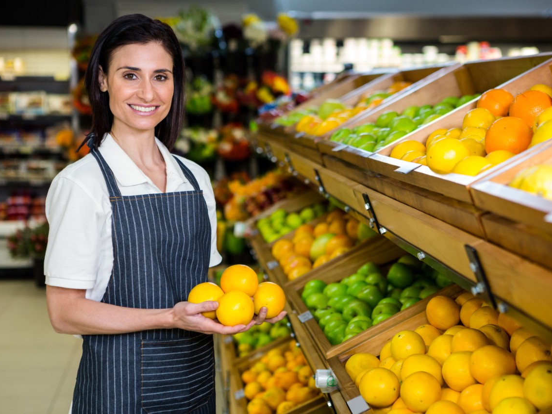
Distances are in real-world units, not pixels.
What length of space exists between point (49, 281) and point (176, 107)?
673 mm

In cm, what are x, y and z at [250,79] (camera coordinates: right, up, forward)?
(-23, 119, 518)

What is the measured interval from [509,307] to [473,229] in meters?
0.15

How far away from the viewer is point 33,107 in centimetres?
629

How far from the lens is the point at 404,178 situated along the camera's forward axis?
1.25 m

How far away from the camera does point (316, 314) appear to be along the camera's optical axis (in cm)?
203

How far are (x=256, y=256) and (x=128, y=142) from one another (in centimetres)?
179

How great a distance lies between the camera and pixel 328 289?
216 cm

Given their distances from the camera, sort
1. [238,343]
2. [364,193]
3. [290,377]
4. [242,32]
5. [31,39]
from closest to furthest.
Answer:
[364,193] < [290,377] < [238,343] < [242,32] < [31,39]

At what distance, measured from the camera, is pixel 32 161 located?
6329 mm

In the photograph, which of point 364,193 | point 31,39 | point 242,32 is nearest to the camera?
point 364,193

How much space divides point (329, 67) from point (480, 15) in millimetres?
1928

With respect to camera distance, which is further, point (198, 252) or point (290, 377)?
point (290, 377)

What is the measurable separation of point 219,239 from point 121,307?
122 inches

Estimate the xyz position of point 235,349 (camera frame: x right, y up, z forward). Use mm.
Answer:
(-219, -778, 3032)

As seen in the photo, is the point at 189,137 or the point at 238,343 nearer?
the point at 238,343

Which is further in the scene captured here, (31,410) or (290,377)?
(31,410)

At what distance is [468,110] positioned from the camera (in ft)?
5.24

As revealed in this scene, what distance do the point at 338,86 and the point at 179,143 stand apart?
1915 millimetres

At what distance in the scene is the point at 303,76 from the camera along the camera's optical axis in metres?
7.03

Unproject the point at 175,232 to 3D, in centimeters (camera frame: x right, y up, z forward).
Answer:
(-27, -7, 150)

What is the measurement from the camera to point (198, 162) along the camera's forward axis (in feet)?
16.7

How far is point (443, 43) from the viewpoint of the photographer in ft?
22.8
